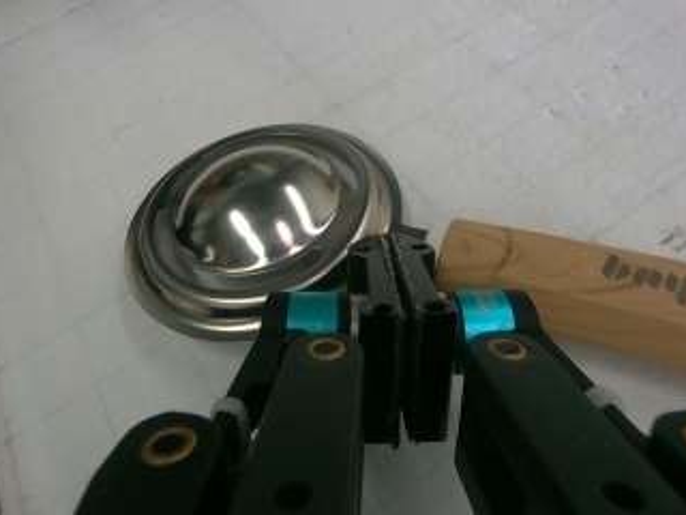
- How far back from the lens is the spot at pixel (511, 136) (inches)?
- 5.2 in
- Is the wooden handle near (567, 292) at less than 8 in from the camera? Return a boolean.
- true
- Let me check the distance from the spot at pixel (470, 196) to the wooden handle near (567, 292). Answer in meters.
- 0.038 m
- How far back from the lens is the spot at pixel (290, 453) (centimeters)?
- 5.0 cm
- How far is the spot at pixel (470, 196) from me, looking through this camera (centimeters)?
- 12.5 cm
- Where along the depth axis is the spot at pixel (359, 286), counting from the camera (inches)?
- 3.8 in
